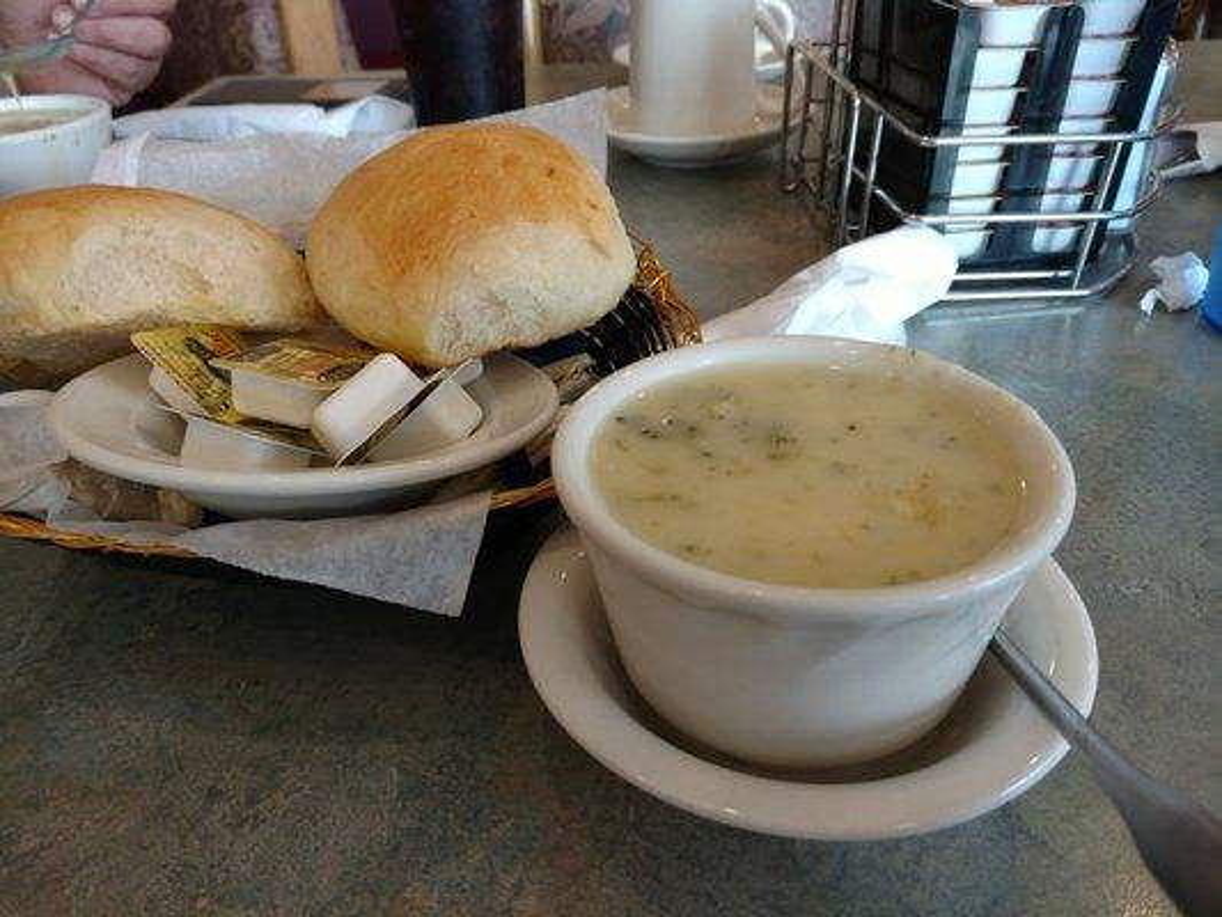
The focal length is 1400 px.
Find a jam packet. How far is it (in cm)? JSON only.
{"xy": [290, 377], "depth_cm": 40.6}
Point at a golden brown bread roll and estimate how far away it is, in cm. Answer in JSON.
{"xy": [468, 244], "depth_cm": 42.0}
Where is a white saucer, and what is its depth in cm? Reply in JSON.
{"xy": [812, 801], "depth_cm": 30.6}
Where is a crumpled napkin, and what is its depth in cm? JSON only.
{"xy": [269, 120], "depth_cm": 70.7}
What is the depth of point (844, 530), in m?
0.328
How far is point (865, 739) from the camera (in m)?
0.325
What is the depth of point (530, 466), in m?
0.407
